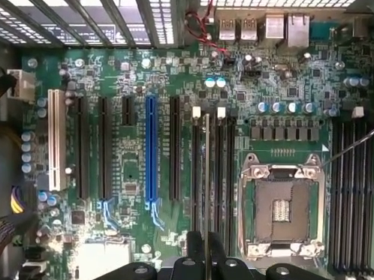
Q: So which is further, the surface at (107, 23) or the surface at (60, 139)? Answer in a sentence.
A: I think the surface at (60, 139).
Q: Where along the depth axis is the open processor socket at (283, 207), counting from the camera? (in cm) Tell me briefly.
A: Somewhere near 26.3 cm.
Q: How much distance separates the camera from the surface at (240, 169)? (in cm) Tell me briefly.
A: Roughly 26.3 cm from the viewpoint.
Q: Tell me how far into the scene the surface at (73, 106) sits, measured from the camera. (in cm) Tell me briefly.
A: Roughly 25.6 cm.
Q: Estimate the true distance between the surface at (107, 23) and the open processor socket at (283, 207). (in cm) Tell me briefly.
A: Roughly 20.8 cm.
